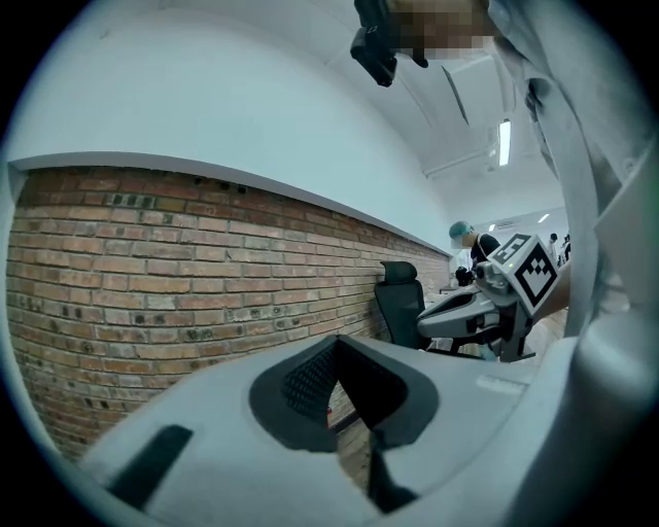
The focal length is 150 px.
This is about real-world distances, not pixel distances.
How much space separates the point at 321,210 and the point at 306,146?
352 mm

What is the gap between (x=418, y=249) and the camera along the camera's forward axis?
5.932 feet

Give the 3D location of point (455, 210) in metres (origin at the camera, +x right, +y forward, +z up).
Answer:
(2.824, 2.933, 1.186)

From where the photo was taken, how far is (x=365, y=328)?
0.995 meters

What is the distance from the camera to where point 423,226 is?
5.366 ft

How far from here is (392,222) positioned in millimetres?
1114

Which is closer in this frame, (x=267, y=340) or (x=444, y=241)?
(x=267, y=340)

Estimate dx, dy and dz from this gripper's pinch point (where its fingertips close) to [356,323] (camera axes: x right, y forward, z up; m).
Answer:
(0.146, 0.842, -0.345)

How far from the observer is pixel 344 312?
0.896 meters

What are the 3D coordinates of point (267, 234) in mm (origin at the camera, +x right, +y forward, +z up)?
(-291, 655, 124)

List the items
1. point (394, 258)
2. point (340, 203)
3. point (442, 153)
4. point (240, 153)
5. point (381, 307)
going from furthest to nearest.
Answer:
point (442, 153)
point (394, 258)
point (381, 307)
point (340, 203)
point (240, 153)

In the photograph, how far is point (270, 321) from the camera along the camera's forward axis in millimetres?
615

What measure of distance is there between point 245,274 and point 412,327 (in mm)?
1056

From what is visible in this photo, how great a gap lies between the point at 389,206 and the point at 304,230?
0.731 m

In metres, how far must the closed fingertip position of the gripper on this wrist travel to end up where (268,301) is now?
0.598

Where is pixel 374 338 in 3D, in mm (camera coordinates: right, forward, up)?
(303, 1048, -558)

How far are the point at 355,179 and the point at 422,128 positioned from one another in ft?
6.427

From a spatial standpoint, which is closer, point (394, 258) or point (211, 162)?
point (211, 162)

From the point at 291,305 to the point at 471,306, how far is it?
26.15 inches

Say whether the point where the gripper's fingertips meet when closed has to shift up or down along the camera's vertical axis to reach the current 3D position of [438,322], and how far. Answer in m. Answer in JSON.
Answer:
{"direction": "down", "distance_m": 0.022}

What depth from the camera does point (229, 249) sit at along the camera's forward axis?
0.545 m

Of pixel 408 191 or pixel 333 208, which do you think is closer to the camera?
pixel 333 208

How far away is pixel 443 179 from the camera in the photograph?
2576mm

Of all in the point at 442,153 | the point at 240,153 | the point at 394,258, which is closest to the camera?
the point at 240,153

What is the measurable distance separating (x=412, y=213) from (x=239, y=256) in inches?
60.61

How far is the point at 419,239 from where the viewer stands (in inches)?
59.61

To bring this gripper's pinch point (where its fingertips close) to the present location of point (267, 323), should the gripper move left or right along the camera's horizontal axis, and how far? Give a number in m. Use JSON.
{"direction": "left", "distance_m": 0.287}
